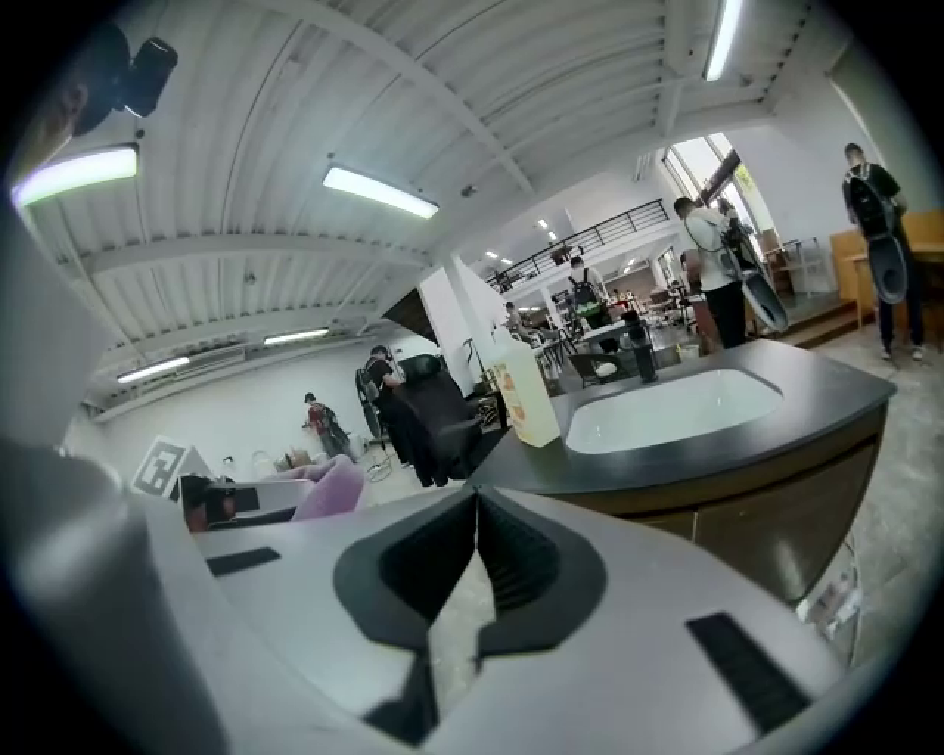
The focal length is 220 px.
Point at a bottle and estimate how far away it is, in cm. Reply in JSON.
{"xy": [516, 370], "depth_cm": 44.8}
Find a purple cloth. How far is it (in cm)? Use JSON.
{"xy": [339, 478], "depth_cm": 17.7}
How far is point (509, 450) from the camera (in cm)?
51.7
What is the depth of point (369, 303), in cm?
425.3
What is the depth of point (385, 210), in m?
2.091
